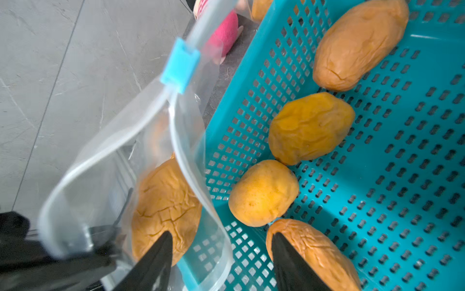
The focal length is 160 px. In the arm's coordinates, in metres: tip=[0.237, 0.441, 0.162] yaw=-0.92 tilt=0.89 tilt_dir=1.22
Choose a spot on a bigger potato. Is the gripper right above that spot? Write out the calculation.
Bigger potato: pixel (155, 215)
Spot straight below the gripper: (279, 216)
Error right in the image ≈ -0.038 m
Error up in the image ≈ 0.011 m
Image right, in the arm's axes = (cos(yaw), sin(yaw)) = (cos(-0.92), sin(-0.92)) = (0.606, -0.796)
Image up, in the arm's axes = (-sin(yaw), cos(yaw)) = (0.796, 0.606)
Move = error right * image right + error up * image up = -0.038 * (0.606, -0.796) + 0.011 * (0.796, 0.606) = (-0.014, 0.037) m
Goal = tip + move = (0.237, 0.441) + (-0.014, 0.037) = (0.223, 0.478) m
Distance to move = sqrt((-0.014)^2 + 0.037^2) = 0.040 m
Lined up (within 0.02 m)? 0.040 >= 0.02, so no
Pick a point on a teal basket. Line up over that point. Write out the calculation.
Teal basket: pixel (381, 196)
Spot straight below the gripper: (279, 216)
Error right in the image ≈ 0.096 m
Error up in the image ≈ 0.022 m
Image right, in the arm's axes = (cos(yaw), sin(yaw)) = (cos(-0.92), sin(-0.92)) = (0.606, -0.796)
Image up, in the arm's axes = (-sin(yaw), cos(yaw)) = (0.796, 0.606)
Move = error right * image right + error up * image up = 0.096 * (0.606, -0.796) + 0.022 * (0.796, 0.606) = (0.076, -0.063) m
Goal = tip + move = (0.237, 0.441) + (0.076, -0.063) = (0.313, 0.378) m
Distance to move = sqrt(0.076^2 + (-0.063)^2) = 0.099 m
Lined up before the move (within 0.02 m)? 0.099 >= 0.02, so no
